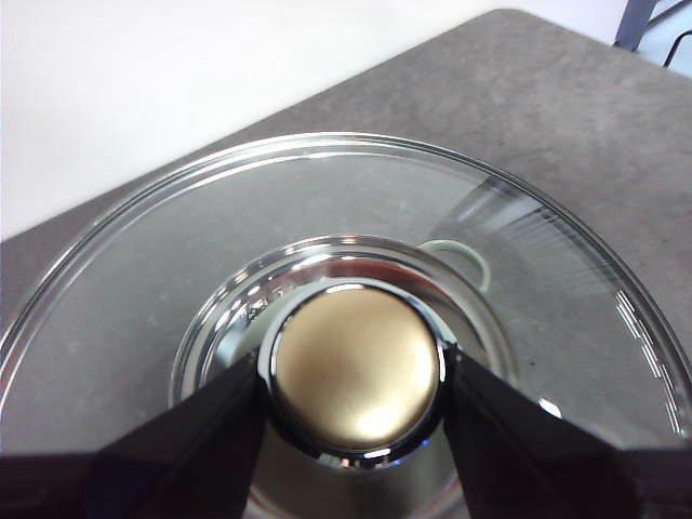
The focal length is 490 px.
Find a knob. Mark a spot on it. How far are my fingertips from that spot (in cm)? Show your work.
Where the fingertips would meet: pixel (353, 359), depth: about 13.3 cm
Knob: pixel (356, 373), depth: about 10.7 cm
Forward = object depth - fingertip depth = 10.7 - 13.3 = -2.6 cm
Right of the fingertips: about 0.1 cm
Down from the fingertips: about -0.2 cm
Distance = sqrt(forward^2 + right^2 + down^2) = sqrt((-2.6)^2 + 0.1^2 + (-0.2)^2) = 2.6 cm
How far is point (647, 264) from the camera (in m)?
0.558
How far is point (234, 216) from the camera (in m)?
0.588
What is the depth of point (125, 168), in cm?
66.9
